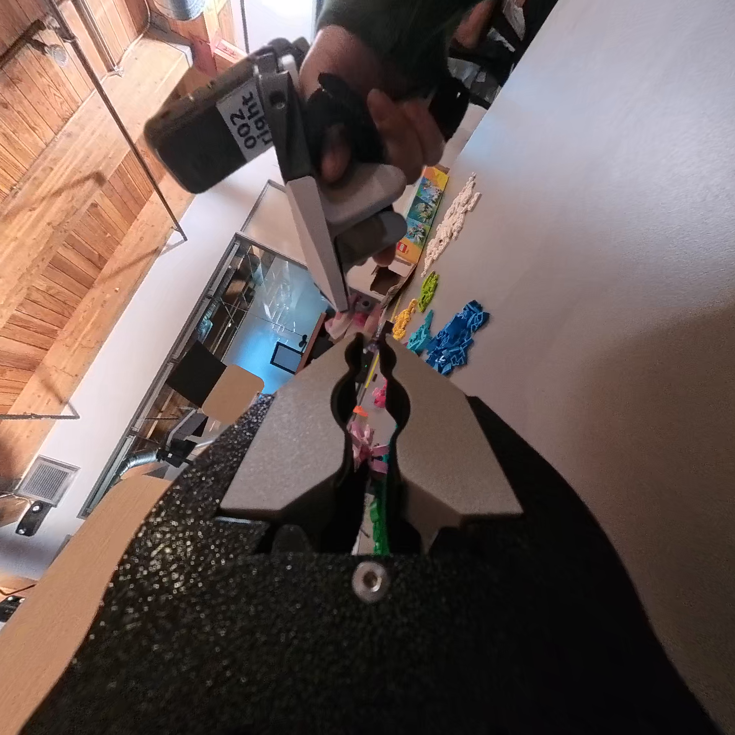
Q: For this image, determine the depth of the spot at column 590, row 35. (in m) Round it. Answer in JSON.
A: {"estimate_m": 0.3}
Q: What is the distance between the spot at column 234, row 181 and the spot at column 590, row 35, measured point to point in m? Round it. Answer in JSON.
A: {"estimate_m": 5.0}
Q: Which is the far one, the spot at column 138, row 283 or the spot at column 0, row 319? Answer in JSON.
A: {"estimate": "spot at column 138, row 283"}
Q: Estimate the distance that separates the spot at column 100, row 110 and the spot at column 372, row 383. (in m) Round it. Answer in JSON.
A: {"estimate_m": 3.9}
